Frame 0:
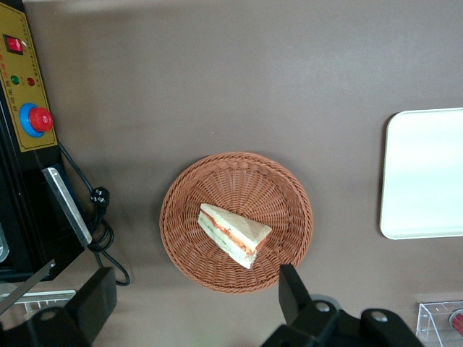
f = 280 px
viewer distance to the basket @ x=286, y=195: 21.9in.
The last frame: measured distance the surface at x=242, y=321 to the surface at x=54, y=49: 26.9in.
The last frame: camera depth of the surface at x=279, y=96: 20.8in.
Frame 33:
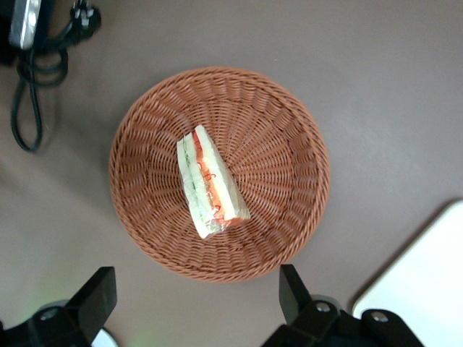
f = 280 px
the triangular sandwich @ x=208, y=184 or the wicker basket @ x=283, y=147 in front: The triangular sandwich.
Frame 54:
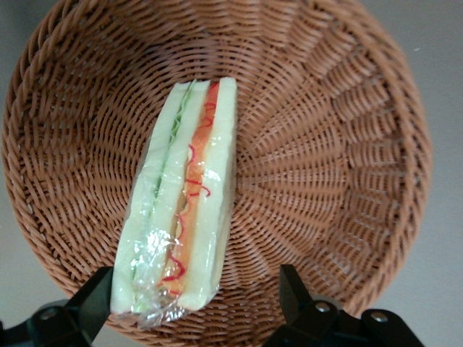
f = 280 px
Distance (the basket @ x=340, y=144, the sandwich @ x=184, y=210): 5.3in.
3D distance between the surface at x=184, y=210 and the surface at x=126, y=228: 1.3in.
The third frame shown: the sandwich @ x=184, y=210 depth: 5.8in.
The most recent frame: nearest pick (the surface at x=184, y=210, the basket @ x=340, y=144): The surface at x=184, y=210.
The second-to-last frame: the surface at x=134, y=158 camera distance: 15.4in.
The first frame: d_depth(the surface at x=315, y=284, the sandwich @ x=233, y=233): 5.2in.
